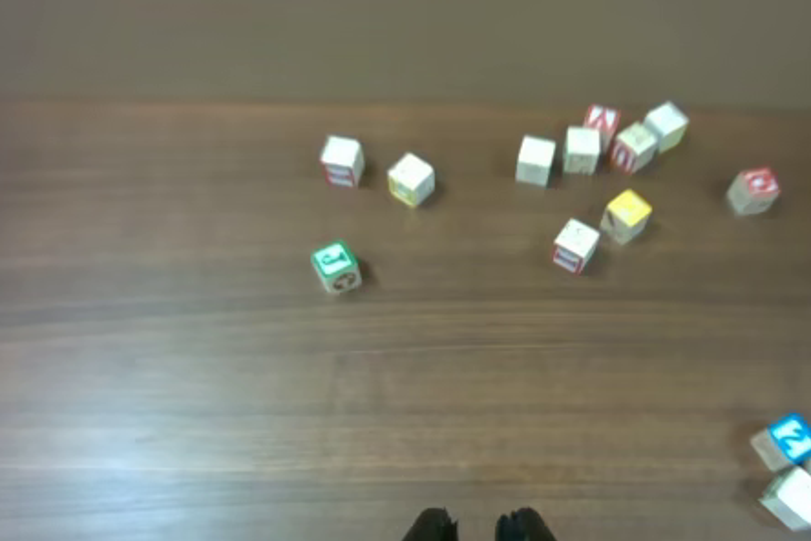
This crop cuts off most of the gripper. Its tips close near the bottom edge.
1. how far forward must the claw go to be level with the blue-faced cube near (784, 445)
280 mm
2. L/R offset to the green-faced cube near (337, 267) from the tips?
left 122 mm
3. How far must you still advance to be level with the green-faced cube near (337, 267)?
384 mm
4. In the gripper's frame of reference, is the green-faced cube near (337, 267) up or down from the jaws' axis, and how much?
down 94 mm
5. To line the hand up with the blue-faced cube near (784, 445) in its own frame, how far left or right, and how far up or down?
right 218 mm and down 193 mm
